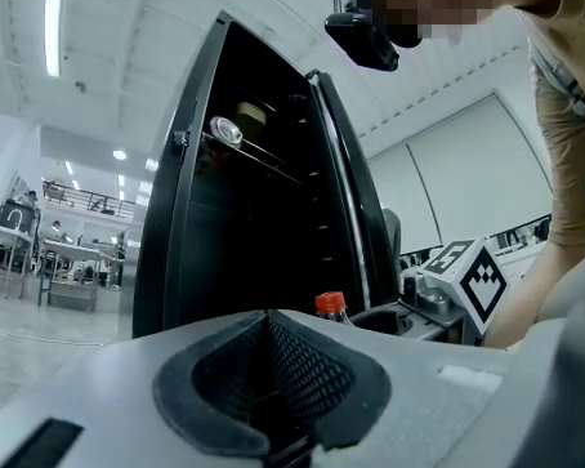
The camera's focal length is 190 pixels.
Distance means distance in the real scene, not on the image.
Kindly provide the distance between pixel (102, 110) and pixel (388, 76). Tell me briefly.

Roughly 4.06 metres.

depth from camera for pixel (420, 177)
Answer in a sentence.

I'd say 2.77 metres.

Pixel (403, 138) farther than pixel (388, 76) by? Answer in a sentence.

Depth difference is 0.79 metres.

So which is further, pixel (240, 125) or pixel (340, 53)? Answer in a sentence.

I think pixel (340, 53).

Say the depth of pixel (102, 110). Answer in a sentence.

I'd say 1.66 metres.

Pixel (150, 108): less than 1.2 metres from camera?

no

